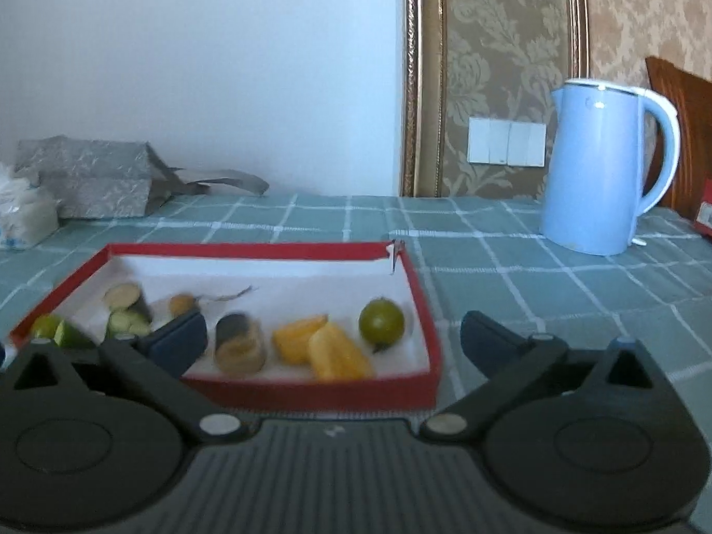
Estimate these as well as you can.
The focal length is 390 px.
If a crop mistakenly cut the pale blue kettle @ (x=594, y=202) out of the photo, which half was removed, right or left?
Options: left | right
Answer: right
To swap the pale blue kettle @ (x=594, y=202) and the green round fruit @ (x=380, y=320), which way should someone at the camera slide the green round fruit @ (x=380, y=320), left or right?
Options: right | left
Answer: right
